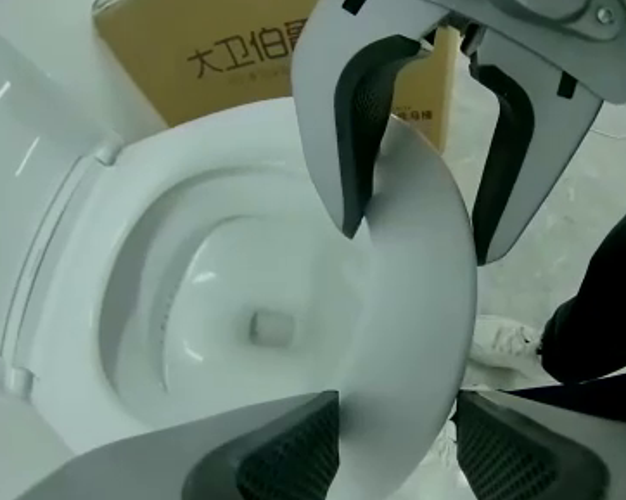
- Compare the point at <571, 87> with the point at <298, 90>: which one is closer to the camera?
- the point at <571, 87>
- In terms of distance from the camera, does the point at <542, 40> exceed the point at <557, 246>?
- no
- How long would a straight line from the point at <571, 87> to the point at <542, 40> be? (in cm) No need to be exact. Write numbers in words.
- two centimetres
